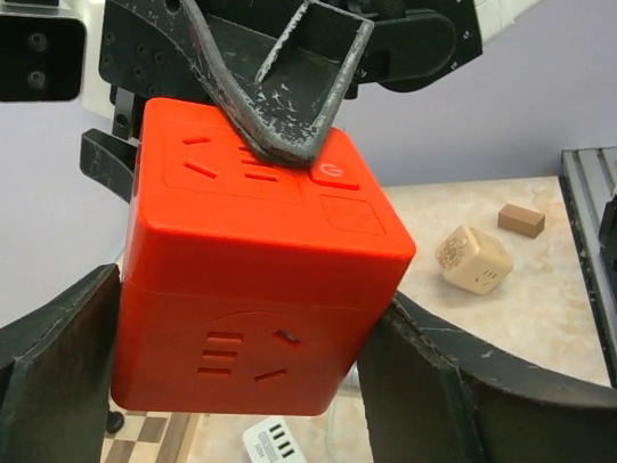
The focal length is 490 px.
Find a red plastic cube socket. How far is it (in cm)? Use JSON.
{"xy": [269, 253], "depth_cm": 9.9}
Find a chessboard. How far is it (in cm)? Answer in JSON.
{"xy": [141, 452], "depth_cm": 54.8}
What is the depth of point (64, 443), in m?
0.096
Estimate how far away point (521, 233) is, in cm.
65.3
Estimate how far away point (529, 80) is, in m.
0.702
